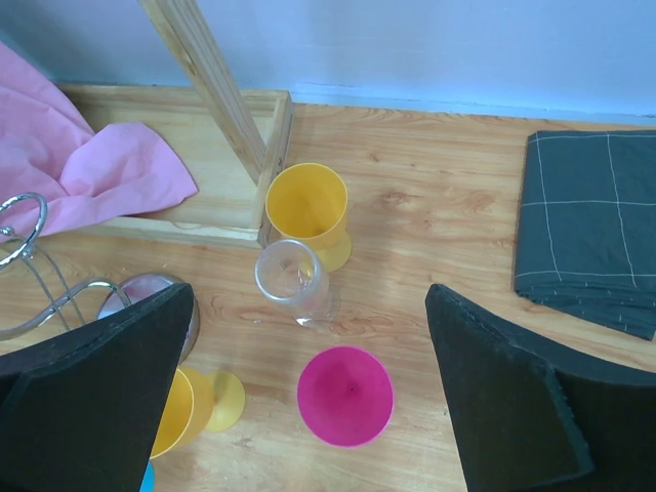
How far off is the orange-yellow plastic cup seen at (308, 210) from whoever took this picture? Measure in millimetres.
480
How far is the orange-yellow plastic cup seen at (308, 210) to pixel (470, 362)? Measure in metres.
0.384
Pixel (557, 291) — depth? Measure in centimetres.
48.0
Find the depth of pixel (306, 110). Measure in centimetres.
63.7
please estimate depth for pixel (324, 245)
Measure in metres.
0.421
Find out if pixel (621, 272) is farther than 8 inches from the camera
yes
